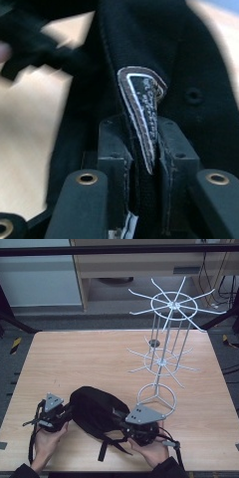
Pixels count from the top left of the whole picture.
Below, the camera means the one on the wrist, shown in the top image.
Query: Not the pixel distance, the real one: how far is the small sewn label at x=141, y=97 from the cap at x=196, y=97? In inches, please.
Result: 1.8 in.
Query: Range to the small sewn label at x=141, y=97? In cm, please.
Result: 9.7 cm.
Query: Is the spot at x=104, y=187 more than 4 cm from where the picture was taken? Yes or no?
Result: Yes.
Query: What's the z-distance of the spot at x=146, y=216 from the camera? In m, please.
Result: 0.090 m.
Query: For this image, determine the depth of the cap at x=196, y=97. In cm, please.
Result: 13.3 cm.
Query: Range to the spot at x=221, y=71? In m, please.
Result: 0.132 m.
